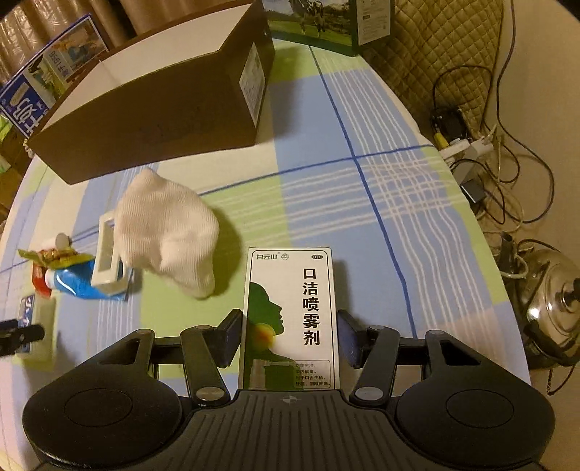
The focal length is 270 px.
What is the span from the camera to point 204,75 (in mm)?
193

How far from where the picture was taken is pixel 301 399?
57 millimetres

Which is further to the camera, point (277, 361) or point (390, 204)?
point (390, 204)

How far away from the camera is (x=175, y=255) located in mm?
184

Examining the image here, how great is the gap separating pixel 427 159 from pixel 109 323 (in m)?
0.360

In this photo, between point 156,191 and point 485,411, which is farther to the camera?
point 156,191

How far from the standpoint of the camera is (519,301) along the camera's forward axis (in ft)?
1.066

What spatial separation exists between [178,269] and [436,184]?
9.24 inches

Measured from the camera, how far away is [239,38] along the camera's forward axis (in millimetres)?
209

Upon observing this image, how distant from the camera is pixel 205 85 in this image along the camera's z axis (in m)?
0.203

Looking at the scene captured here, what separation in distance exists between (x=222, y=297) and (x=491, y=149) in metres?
0.604

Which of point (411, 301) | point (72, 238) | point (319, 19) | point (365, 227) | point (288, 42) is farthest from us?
point (288, 42)

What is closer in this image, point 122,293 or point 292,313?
point 292,313

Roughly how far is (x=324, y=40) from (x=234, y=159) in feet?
0.921

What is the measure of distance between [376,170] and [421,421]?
0.767 feet

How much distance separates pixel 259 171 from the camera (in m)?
0.264

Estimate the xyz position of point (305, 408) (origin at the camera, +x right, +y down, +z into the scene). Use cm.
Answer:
(0.3, 3.5, 5.4)

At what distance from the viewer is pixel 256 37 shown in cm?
26.5

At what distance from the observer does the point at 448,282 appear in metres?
0.186

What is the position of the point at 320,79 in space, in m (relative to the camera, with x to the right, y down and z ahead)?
(0.042, -0.239, 0.321)

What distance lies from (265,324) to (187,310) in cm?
11.7

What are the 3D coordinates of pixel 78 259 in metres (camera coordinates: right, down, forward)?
(-0.230, 0.009, 0.231)

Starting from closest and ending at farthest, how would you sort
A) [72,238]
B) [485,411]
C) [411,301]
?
[485,411] < [411,301] < [72,238]
